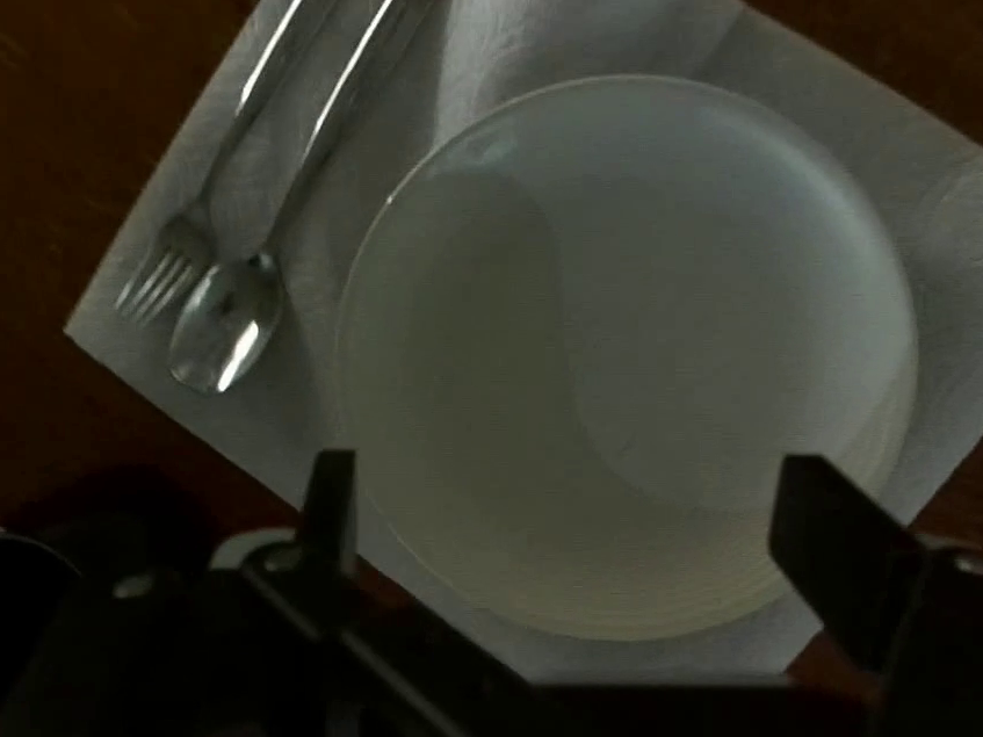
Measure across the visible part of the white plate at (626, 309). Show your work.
Real span ≈ 22.8 cm
Edge pixels: (426, 567), (817, 144)
Span in the image = √((817 - 426)² + (567 - 144)²) = 576 px
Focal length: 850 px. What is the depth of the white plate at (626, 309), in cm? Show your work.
Depth = focal length · real span / span in the image = 850 · 22.8 / 576 = 33.6 cm
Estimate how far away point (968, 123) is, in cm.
32.2
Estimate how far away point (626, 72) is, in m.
0.34
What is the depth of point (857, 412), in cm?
34.2
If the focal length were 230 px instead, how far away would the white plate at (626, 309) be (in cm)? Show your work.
Depth = focal length · real span / span in the image = 230 · 22.8 / 576 = 9.1 cm
